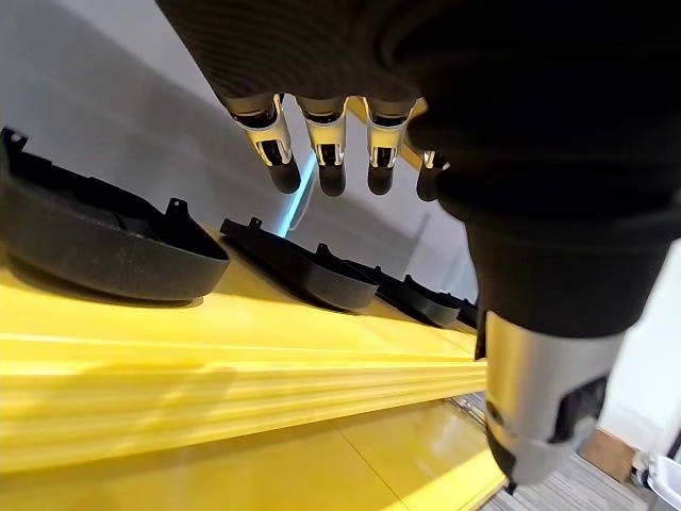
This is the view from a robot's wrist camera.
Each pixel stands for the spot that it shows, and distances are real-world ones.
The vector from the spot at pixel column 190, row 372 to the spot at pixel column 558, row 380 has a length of 16 cm.
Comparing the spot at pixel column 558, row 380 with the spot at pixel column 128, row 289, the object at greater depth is the spot at pixel column 128, row 289.
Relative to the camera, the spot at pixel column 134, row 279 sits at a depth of 19 cm.
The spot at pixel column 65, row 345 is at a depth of 14 cm.
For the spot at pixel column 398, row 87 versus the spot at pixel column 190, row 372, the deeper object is the spot at pixel column 190, row 372.
